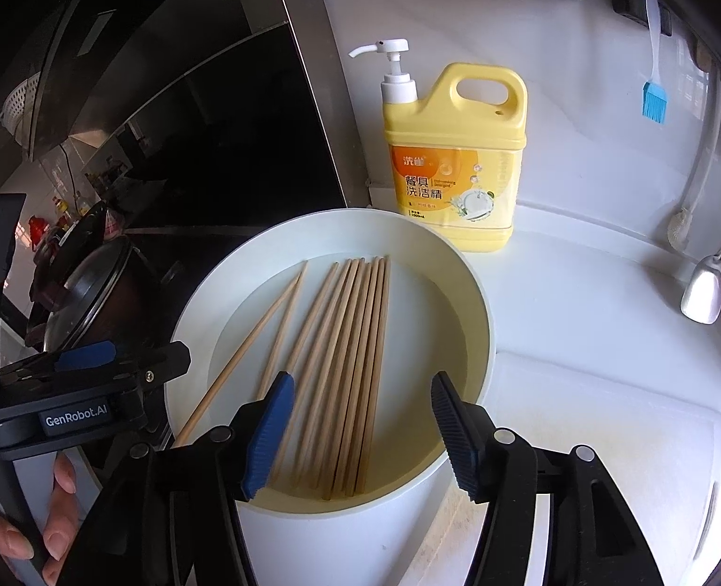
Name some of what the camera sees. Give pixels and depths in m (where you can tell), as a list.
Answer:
- white cutting board (596,438): 0.163 m
- shallow white round dish (479,330): 0.207 m
- ladle (704,287)
- blue brush (654,100)

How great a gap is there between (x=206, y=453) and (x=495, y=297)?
0.295 meters

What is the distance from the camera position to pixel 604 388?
0.611 feet

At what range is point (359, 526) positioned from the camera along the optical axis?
0.582 ft

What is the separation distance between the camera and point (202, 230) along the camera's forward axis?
508 millimetres

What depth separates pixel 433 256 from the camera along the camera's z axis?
266 mm

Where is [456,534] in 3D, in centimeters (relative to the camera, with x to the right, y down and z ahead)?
(7.2, 17.9, 15.1)

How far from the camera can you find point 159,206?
51.7cm

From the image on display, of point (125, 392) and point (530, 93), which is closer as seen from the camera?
point (125, 392)

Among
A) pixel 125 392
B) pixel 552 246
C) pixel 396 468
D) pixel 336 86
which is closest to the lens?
pixel 125 392

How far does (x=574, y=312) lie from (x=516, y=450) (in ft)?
0.894

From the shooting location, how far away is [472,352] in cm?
22.2

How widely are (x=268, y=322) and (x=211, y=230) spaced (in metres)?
0.314

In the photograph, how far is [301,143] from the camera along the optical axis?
0.295 m

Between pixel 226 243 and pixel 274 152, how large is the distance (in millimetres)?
212

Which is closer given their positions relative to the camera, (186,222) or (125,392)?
(125,392)

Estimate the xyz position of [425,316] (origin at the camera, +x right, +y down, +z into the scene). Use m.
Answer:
(0.060, 0.022, 0.265)

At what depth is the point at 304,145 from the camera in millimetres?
296
